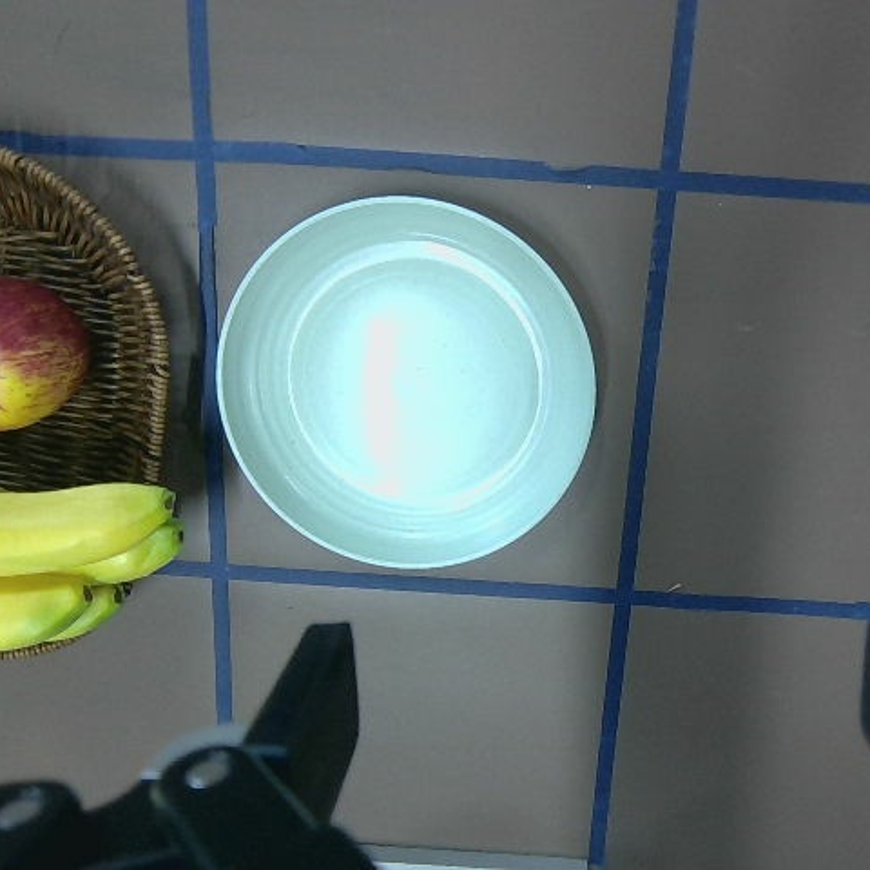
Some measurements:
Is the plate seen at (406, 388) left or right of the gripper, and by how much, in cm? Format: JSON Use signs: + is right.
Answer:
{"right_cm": -9.5}
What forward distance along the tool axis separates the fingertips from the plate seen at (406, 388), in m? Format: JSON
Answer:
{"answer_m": 0.304}
